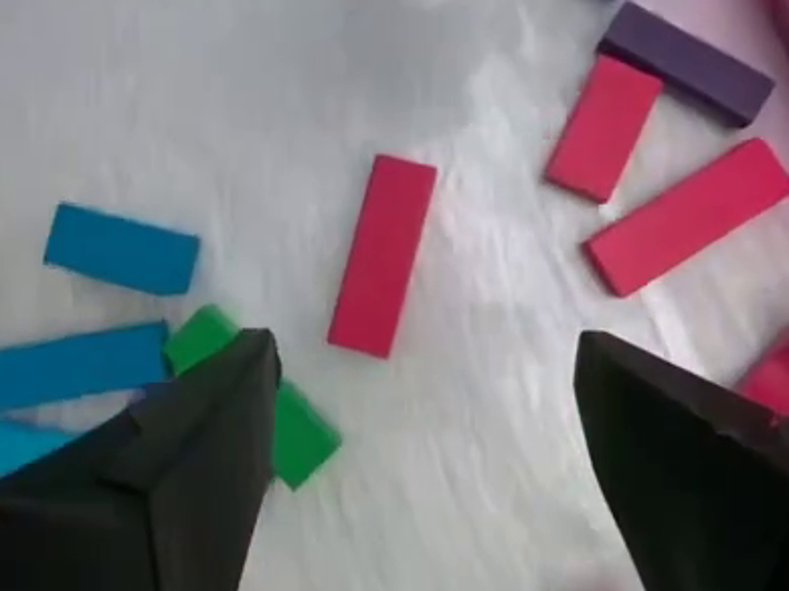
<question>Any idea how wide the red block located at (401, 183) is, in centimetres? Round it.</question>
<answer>About 3 centimetres, judging by the image.</answer>
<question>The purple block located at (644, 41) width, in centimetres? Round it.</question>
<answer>2 centimetres</answer>
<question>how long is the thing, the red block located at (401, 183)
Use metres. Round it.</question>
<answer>Around 0.09 metres, longest side.</answer>
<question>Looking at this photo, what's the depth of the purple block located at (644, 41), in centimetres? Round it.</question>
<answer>That's 29 centimetres.</answer>
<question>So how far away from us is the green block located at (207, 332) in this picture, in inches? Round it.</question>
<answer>12 inches, roughly.</answer>
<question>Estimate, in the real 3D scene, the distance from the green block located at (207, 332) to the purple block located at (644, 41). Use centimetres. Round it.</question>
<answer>approx 24 centimetres</answer>
